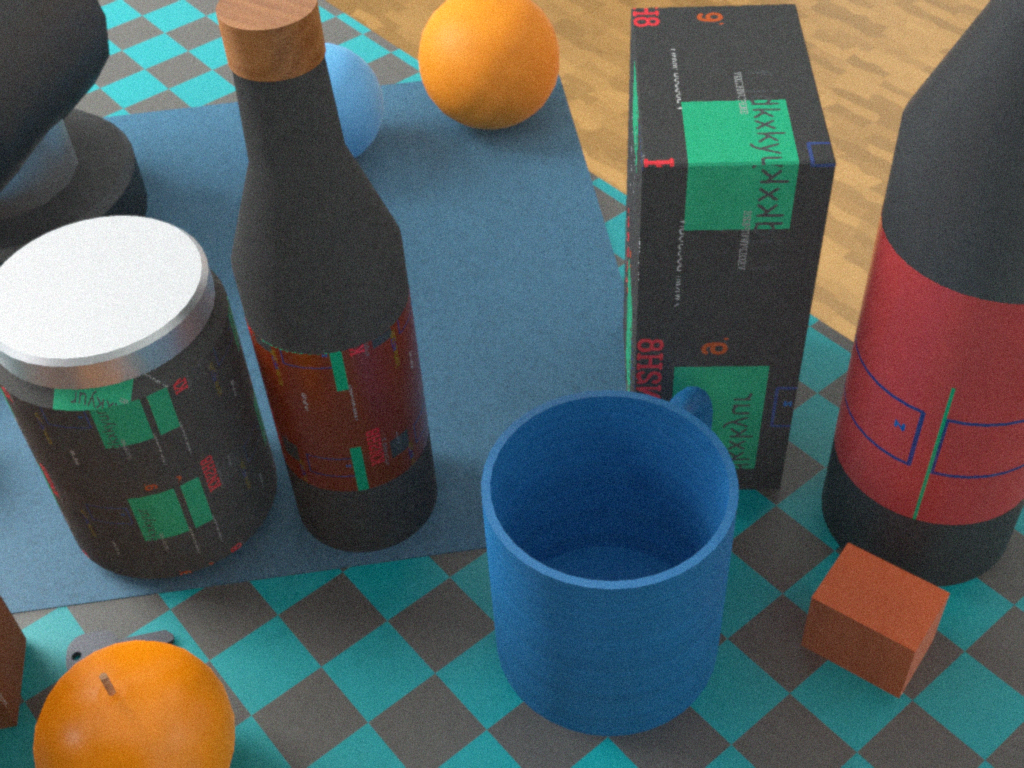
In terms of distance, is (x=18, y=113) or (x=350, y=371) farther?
(x=18, y=113)

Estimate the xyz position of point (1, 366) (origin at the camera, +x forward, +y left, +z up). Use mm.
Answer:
(439, 182, 6)

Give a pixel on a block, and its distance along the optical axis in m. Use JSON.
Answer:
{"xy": [873, 619], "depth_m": 0.440}

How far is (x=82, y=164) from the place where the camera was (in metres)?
0.652

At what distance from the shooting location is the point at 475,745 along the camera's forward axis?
1.471 ft

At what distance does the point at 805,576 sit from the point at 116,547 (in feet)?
0.896

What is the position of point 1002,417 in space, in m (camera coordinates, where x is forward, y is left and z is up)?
(0.416, -0.165, -0.011)

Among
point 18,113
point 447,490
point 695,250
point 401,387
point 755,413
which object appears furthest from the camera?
point 18,113

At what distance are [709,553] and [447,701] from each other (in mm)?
130

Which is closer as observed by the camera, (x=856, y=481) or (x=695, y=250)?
(x=695, y=250)

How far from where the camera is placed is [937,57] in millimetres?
1864

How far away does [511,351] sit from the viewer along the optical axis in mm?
589

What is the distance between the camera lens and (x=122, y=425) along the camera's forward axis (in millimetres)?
435

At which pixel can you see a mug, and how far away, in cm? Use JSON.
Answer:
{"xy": [609, 522], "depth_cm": 49.1}

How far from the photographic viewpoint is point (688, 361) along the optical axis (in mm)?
469

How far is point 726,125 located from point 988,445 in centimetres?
14.3

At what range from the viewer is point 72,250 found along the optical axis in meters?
0.456

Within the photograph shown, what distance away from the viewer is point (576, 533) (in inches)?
19.46

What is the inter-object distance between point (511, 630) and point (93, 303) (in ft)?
0.612
